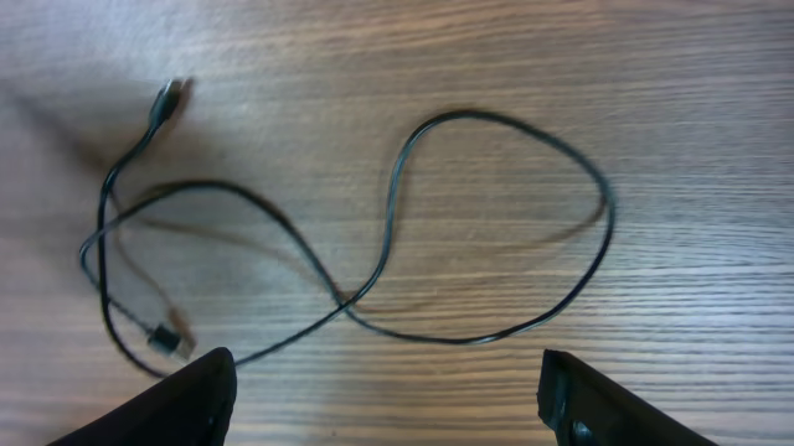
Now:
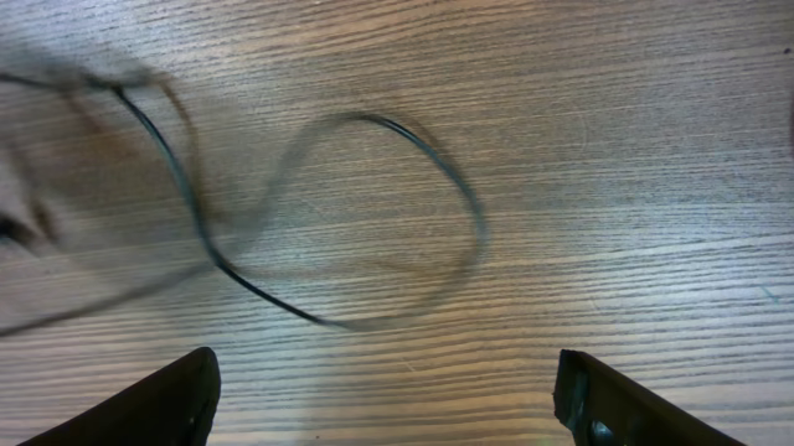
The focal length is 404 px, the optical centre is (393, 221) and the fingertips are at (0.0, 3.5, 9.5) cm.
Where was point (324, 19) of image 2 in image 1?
[388, 15]
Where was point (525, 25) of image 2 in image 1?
[591, 34]
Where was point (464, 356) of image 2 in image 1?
[492, 363]
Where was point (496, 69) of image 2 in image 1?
[557, 77]
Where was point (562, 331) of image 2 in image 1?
[594, 345]
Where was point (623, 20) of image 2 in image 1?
[693, 35]
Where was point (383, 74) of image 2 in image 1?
[442, 74]
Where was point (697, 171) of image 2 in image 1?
[752, 193]
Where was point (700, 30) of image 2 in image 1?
[770, 49]
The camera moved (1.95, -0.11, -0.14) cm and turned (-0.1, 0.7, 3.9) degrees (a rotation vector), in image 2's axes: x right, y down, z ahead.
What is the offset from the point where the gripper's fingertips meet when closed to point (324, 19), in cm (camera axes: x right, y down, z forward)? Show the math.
Match in image 1: (388, 15)
Lens distortion: small
Without the rotation = (388, 15) rotated by (0.1, -0.7, -3.9) degrees = (369, 15)
Shift in x = 369 - 324 = 45 px
Pixels from centre = 369 - 393 = -24 px
Depth = (focal length * move right - pixels from centre * move ahead) / shift = (404 * 1.95 - (-24) * (-0.14)) / 45 = (787.8 - 3.36) / 45 = 784.44 / 45 = 17.4 cm
Right of the camera = (x - centre x) * depth / focal length = (324 - 393) * 17.4 / 404 = -3.0 cm
Down from the camera = (y - centre y) * depth / focal length = (19 - 221) * 17.4 / 404 = -8.7 cm
Offset = (right, down, depth) - fingertips = (-3.0, -8.7, 17.4) - (0.0, 3.5, 9.5) = (-3.0, -12.2, 7.9) cm
Is that point where the fingertips would close? no
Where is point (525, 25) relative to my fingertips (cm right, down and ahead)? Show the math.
Match in image 1: (591, 34)
Lens distortion: small
Without the rotation = (591, 34) rotated by (0.1, -0.7, -3.9) degrees = (572, 21)
Shift in x = 572 - 525 = 47 px
Pixels from centre = 572 - 393 = 179 px
Depth = (focal length * move right - pixels from centre * move ahead) / shift = (404 * 1.95 - 179 * (-0.14)) / 47 = (787.8 - (-25.06)) / 47 = 812.86 / 47 = 17.3 cm
Right of the camera = (x - centre x) * depth / focal length = (525 - 393) * 17.3 / 404 = 5.7 cm
Down from the camera = (y - centre y) * depth / focal length = (25 - 221) * 17.3 / 404 = -8.4 cm
Offset = (right, down, depth) - fingertips = (5.7, -8.4, 17.3) - (0.0, 3.5, 9.5) = (5.7, -11.9, 7.8) cm
Is that point where the fingertips would close? no
